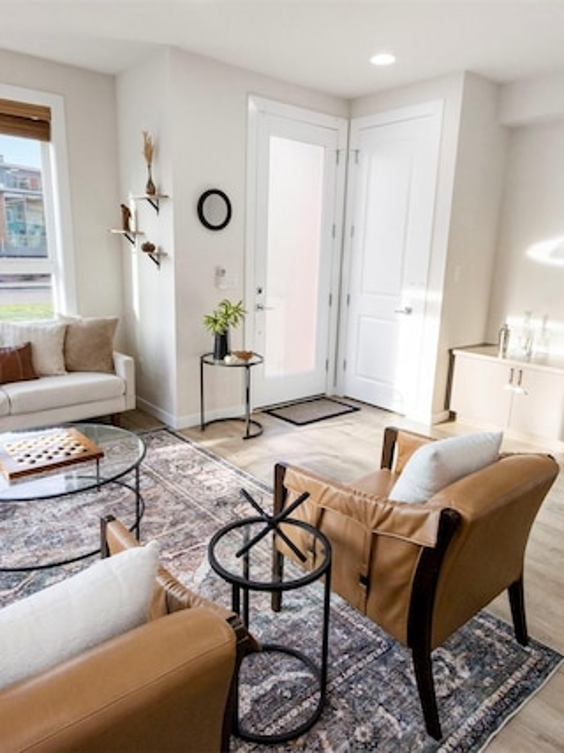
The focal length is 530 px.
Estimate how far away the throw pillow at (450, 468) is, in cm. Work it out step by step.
Opposite edges: (388, 499), (500, 432)
Actual size: about 39.4 cm
Size in pixels = sqrt((500 - 388)^2 + (499 - 432)^2) = 131 px
Distance from the camera = focal length * actual size / size in pixels = 530 * 39.4 / 131 = 159.4 cm
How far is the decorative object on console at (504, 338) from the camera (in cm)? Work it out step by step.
Opposite edges: (505, 322), (501, 357)
Actual size: about 27.0 cm
Size in pixels = sqrt((505 - 501)^2 + (357 - 322)^2) = 35 px
Distance from the camera = focal length * actual size / size in pixels = 530 * 27.0 / 35 = 408.9 cm
